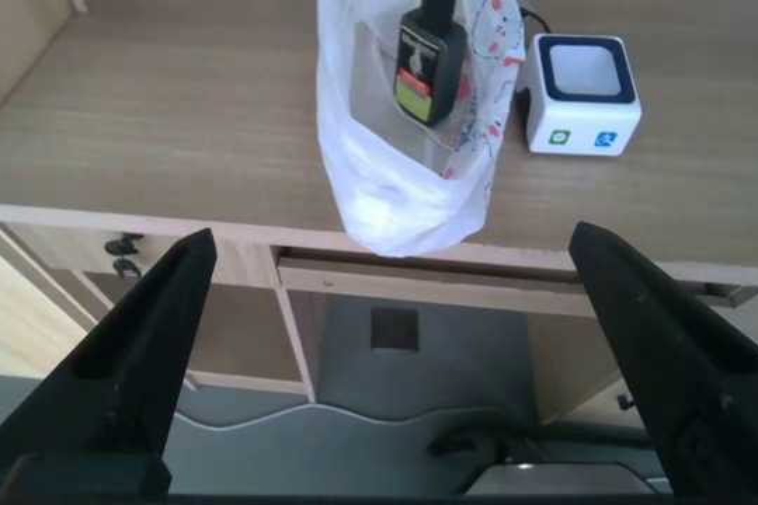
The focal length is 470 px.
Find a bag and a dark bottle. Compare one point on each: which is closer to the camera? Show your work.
Bag: at (409, 170), depth ~ 30.8 cm
Dark bottle: at (434, 35), depth ~ 40.4 cm
Compare the depths: 30.8 < 40.4
Closer to the camera: bag
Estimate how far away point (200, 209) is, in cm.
41.5
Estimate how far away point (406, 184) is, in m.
0.31
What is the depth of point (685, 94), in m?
0.52
